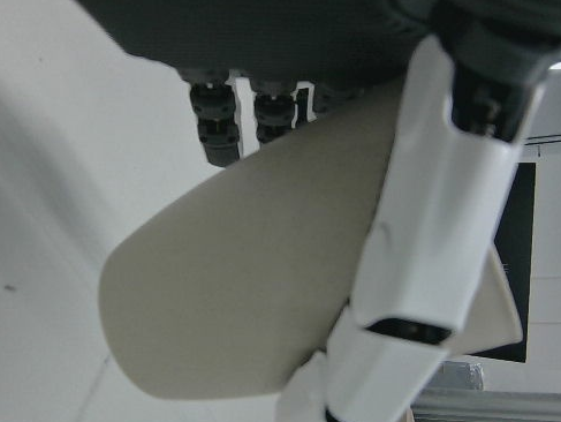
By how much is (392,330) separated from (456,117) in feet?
0.118

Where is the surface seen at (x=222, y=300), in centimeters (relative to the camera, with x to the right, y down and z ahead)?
(-1.3, 2.0, 11.7)

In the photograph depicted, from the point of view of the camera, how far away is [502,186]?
0.079 meters

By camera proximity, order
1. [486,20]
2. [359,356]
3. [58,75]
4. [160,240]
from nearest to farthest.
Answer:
1. [486,20]
2. [359,356]
3. [160,240]
4. [58,75]

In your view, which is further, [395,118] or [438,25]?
[395,118]

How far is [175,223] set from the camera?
0.399 ft

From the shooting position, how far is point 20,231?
28.7 centimetres

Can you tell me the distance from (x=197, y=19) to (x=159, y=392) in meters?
0.089

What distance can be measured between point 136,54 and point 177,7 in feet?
0.055

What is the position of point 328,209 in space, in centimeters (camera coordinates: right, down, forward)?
(1.0, 0.0, 10.7)

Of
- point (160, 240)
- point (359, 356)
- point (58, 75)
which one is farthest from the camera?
point (58, 75)

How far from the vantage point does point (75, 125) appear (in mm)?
336

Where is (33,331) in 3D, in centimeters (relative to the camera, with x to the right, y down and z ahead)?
(-13.6, 6.6, 29.1)

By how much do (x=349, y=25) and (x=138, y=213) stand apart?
333mm

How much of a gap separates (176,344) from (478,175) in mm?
79

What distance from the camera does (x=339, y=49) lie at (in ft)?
0.298

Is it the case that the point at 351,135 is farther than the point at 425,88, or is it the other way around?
the point at 351,135

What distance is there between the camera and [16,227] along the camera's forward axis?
11.20 inches

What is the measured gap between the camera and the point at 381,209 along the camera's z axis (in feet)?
0.289

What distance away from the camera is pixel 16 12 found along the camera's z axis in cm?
29.6

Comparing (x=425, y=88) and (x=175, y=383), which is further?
(x=175, y=383)

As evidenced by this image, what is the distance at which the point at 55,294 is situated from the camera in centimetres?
30.9

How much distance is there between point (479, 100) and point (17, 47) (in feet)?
0.951
